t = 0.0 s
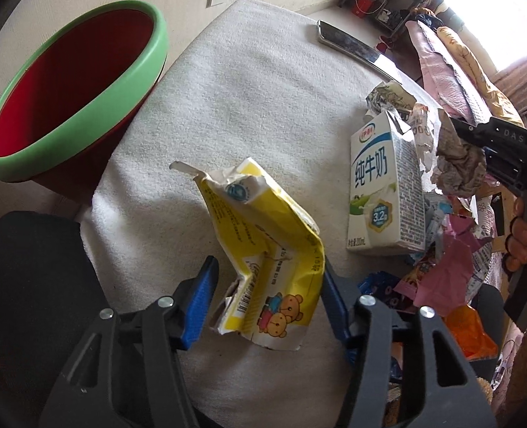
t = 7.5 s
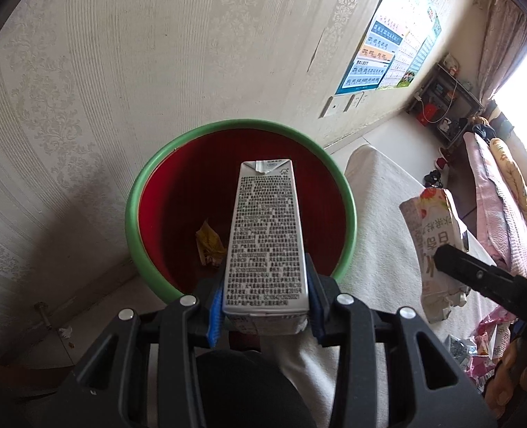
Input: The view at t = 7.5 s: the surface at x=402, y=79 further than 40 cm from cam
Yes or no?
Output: Yes
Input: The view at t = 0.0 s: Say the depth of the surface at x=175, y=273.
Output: ~12 cm
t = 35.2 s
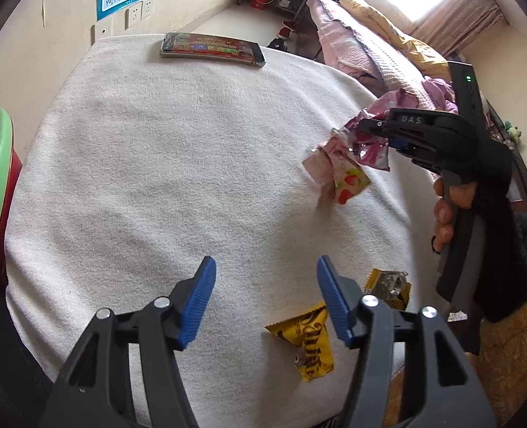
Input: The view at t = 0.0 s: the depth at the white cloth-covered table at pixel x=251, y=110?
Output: ~16 cm
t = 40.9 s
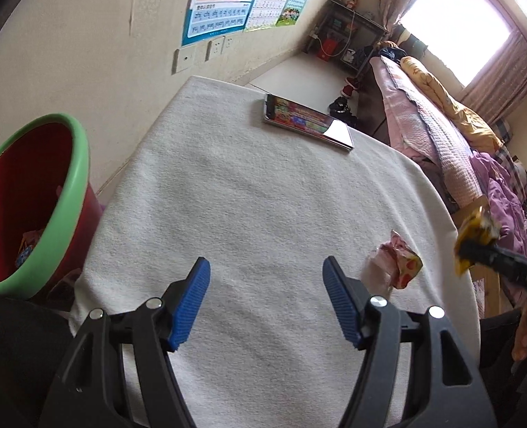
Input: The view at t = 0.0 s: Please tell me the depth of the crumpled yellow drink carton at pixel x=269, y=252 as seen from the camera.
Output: ~11 cm
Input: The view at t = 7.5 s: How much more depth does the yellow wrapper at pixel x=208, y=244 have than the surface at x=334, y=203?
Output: ~13 cm
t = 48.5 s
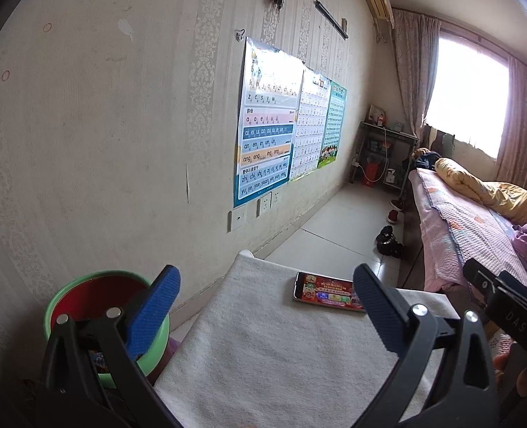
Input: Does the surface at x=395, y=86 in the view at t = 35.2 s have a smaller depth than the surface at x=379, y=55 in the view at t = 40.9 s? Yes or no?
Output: Yes
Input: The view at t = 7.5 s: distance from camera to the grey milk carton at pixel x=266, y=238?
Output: ~11 cm
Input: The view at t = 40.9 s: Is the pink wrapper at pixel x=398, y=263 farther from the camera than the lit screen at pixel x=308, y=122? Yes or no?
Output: No
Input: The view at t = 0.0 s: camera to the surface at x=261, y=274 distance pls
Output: ~11 cm
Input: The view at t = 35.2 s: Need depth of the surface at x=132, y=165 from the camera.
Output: ~16 cm
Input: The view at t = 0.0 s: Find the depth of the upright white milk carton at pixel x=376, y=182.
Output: ~14 cm
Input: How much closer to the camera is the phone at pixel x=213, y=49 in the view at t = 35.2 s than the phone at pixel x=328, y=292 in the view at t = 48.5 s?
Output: 15 cm
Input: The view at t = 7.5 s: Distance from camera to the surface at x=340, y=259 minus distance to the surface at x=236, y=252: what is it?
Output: ~10 cm
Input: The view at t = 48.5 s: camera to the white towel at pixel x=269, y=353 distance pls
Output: ~28 cm
